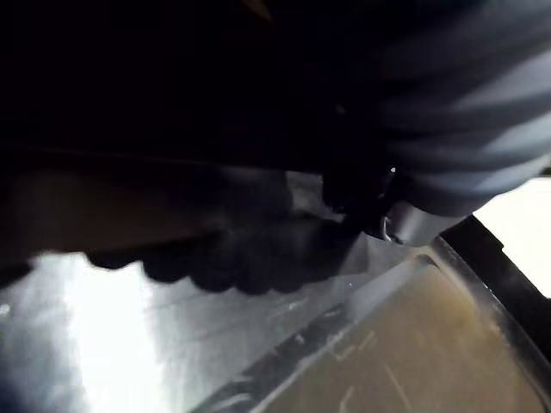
lens-to-spot at [175, 303] distance	8.5 cm
the spot at [1, 268] or the spot at [276, 381] in front	the spot at [1, 268]
depth of the spot at [84, 361]	6.8 cm
the spot at [462, 29] observed depth	4.5 cm
closer: the spot at [167, 241] or the spot at [46, 371]	the spot at [46, 371]
distance between the spot at [276, 381] and the spot at [84, 361]	5.8 cm
